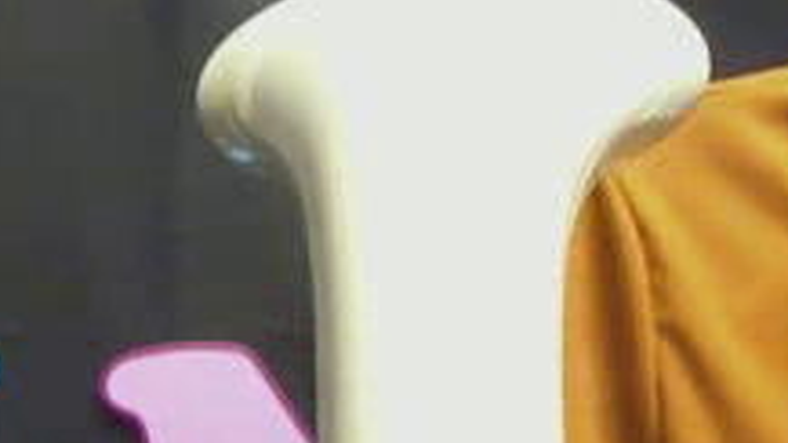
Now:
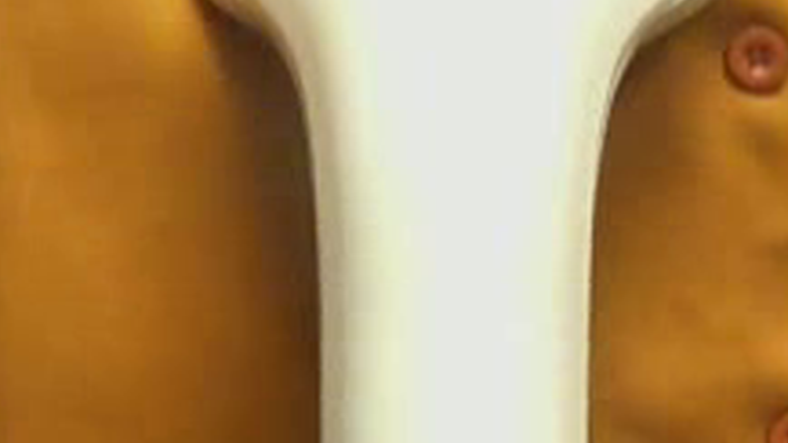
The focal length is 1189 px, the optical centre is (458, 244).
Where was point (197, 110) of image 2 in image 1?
out of view
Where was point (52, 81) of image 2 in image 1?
out of view
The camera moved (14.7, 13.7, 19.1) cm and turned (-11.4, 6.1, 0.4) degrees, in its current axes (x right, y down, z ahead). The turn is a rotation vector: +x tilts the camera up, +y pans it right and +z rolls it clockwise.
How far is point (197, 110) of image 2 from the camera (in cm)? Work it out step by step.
In image 1: out of view, so can't triangulate
Estimated depth ≈ 24.5 cm
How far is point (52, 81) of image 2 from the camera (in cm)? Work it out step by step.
In image 1: out of view, so can't triangulate
Estimated depth ≈ 23.8 cm
